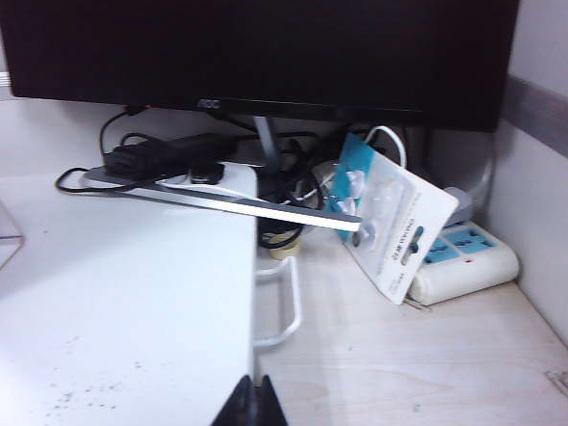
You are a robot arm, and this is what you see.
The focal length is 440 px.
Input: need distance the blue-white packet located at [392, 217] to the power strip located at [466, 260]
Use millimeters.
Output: 72 millimetres
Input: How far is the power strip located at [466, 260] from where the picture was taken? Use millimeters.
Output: 371 millimetres
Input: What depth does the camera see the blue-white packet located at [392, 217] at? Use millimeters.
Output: 385 millimetres
